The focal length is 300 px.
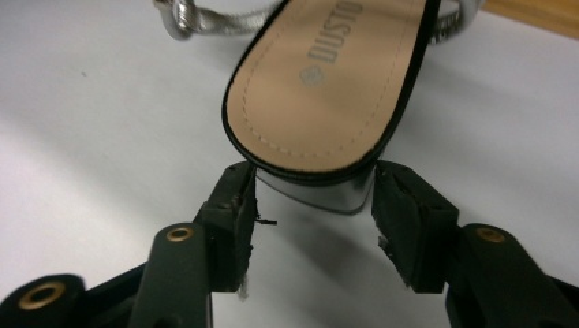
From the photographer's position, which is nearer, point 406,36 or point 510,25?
point 406,36

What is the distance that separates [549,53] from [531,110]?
0.032 m

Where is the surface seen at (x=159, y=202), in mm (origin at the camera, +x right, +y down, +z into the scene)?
(-60, 18, 137)

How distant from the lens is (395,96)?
10.4cm

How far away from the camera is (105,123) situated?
0.155m

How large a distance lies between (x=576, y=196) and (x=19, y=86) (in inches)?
11.05

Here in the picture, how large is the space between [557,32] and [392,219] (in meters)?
0.137

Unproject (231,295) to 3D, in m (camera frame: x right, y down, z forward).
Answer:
(-0.023, 0.053, 0.120)

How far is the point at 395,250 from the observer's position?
8.4cm

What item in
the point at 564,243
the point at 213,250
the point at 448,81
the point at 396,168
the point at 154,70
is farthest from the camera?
the point at 154,70

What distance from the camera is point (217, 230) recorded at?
7.0 cm

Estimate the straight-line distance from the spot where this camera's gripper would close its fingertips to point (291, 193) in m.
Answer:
0.016

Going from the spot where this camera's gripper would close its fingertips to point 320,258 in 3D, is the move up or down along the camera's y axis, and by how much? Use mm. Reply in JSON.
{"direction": "down", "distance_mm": 32}

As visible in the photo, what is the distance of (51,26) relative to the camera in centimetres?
18.4

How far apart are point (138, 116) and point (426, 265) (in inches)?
5.79

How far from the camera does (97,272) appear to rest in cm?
12.9

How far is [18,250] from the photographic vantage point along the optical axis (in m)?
0.137

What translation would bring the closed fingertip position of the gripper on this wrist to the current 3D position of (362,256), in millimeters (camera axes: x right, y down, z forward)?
(21, 31, 7)

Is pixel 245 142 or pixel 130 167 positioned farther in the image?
pixel 130 167

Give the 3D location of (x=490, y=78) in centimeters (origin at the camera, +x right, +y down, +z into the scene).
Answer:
(9.4, -4.0, 13.8)

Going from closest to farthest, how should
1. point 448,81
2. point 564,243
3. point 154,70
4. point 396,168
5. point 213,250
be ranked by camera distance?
point 213,250 → point 396,168 → point 564,243 → point 448,81 → point 154,70

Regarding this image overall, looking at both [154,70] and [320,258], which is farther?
[154,70]

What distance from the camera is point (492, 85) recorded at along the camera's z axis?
137mm

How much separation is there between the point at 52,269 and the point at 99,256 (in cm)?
2.2

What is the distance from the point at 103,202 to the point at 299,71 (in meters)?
0.110

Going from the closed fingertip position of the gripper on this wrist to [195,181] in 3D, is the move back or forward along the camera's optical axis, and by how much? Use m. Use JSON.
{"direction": "forward", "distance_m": 0.026}

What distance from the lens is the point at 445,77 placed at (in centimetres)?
14.1
